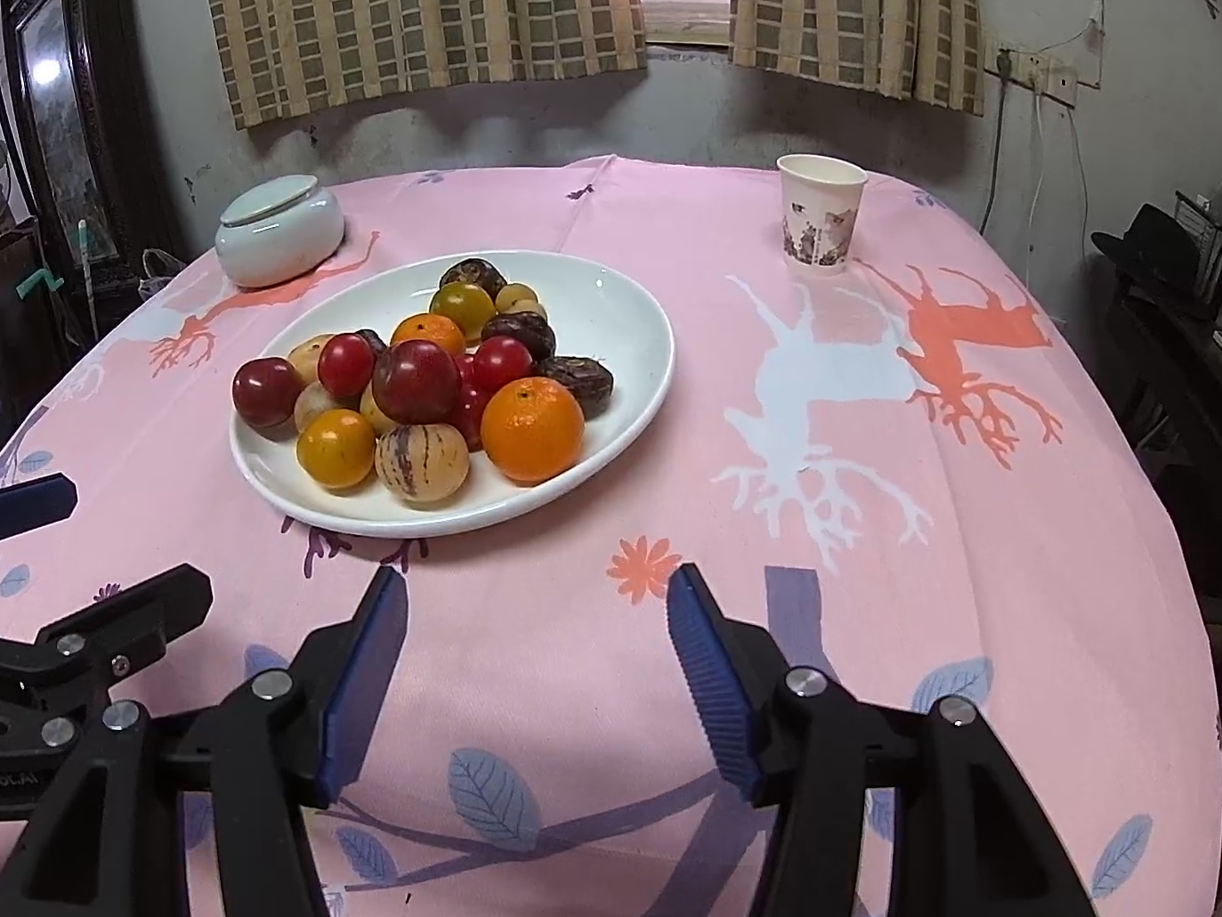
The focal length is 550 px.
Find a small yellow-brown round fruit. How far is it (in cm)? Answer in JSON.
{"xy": [421, 461], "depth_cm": 22.5}
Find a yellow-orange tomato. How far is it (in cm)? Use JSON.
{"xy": [336, 445], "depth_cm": 24.5}
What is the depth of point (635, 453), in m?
0.27
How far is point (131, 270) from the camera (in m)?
1.15
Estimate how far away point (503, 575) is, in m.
0.23
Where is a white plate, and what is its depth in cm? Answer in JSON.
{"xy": [603, 316], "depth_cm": 34.5}
